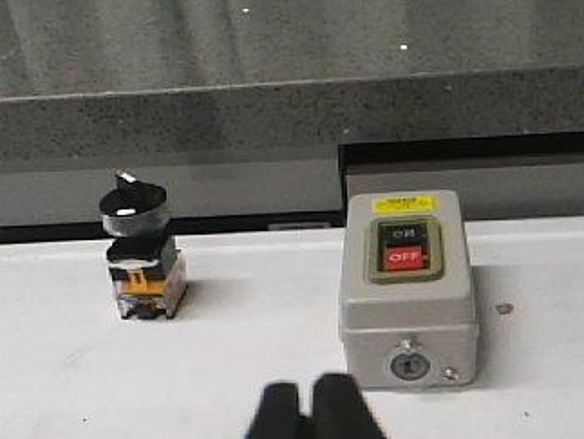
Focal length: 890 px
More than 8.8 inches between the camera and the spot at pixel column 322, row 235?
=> yes
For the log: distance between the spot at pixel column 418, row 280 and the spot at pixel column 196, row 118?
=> ~7.2 inches
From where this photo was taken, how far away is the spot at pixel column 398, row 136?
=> ~19.5 inches
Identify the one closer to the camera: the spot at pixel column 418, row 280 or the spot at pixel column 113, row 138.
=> the spot at pixel column 418, row 280
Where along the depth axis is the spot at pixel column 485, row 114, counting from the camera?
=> ~19.0 inches
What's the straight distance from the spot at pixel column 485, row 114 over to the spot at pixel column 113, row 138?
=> ~8.3 inches
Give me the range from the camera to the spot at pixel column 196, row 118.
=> ~19.9 inches
